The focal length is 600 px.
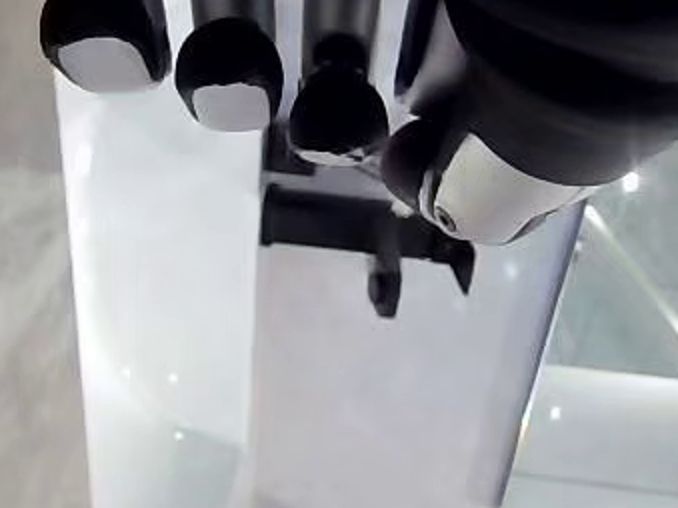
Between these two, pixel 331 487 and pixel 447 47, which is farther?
pixel 331 487

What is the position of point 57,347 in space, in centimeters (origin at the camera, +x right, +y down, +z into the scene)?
(-5.9, 1.9, 12.3)

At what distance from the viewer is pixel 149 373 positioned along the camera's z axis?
0.49 metres

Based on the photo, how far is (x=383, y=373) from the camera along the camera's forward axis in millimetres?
652

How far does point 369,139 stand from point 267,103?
23 millimetres

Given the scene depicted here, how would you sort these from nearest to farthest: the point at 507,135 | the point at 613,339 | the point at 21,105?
the point at 507,135
the point at 21,105
the point at 613,339

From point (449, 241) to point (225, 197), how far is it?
178 mm

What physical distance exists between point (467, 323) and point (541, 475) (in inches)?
8.54

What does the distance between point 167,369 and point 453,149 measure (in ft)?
1.50

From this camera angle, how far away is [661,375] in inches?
25.64

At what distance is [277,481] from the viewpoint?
28.47 inches

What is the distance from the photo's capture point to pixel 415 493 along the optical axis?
2.395ft

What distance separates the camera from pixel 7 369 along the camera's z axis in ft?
0.34

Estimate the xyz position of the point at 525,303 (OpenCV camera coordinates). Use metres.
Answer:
(0.183, 0.047, 0.615)

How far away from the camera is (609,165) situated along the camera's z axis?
7.2 centimetres

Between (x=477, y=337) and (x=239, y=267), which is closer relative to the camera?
(x=239, y=267)

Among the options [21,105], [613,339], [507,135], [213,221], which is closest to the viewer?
[507,135]

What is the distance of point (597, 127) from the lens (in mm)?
65

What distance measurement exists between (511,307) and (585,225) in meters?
0.11

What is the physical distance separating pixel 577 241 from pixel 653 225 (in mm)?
67

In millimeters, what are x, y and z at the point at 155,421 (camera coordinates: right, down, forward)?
(-156, 141, 512)

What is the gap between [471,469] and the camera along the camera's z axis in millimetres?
712

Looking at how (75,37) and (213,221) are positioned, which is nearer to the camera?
(75,37)
